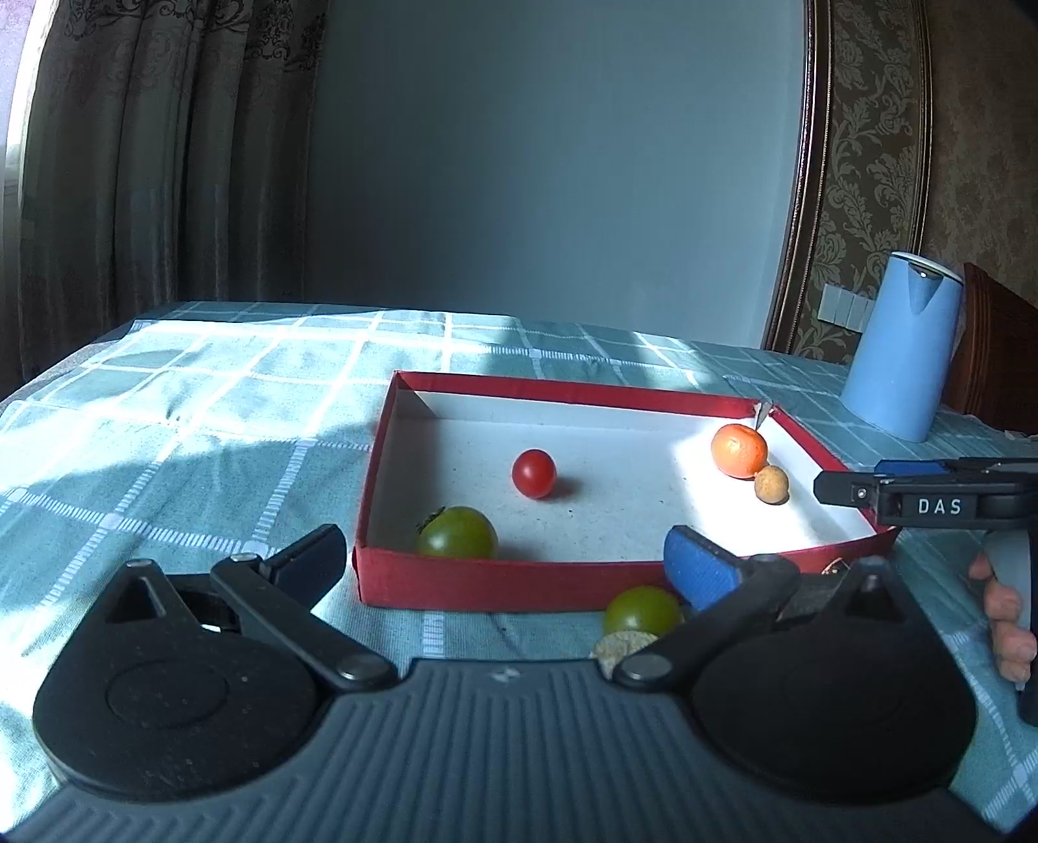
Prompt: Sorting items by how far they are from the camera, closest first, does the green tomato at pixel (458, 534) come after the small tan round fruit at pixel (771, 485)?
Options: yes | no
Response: no

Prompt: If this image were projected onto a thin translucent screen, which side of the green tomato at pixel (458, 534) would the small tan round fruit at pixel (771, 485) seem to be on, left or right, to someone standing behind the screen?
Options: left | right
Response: left

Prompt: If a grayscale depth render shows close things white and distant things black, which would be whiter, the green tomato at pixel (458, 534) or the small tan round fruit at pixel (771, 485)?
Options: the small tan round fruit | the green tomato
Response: the green tomato

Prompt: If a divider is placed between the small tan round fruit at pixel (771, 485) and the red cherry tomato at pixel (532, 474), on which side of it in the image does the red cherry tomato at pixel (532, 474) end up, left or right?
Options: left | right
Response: left

